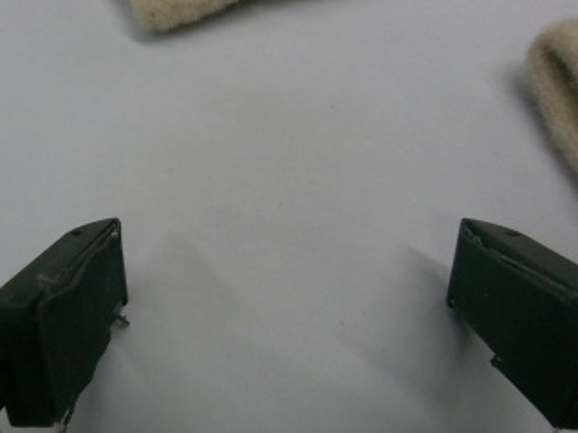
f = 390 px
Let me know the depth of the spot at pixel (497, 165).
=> 13.1 cm
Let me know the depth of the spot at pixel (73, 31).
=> 14.5 cm
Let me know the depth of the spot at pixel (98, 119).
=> 12.6 cm
